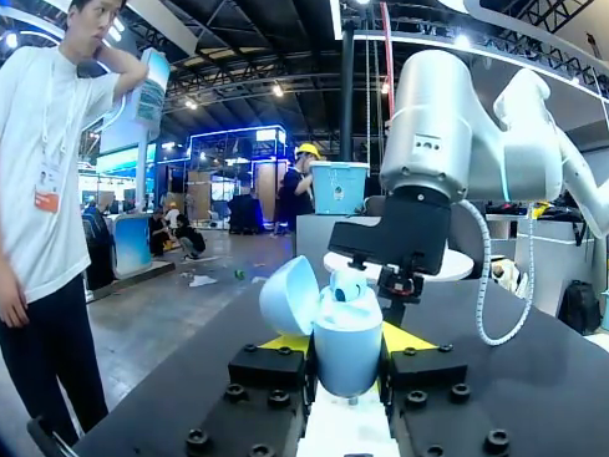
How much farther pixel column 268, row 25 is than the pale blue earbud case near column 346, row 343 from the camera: 3.48 m.
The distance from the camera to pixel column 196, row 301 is 2.29 m.
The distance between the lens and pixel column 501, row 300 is 0.46 m.
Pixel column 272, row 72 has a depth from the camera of 4.91 m.
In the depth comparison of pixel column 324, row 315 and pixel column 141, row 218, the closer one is pixel column 324, row 315.
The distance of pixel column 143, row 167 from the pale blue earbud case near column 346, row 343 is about 3.88 m.
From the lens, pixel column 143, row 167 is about 3.10 m away.
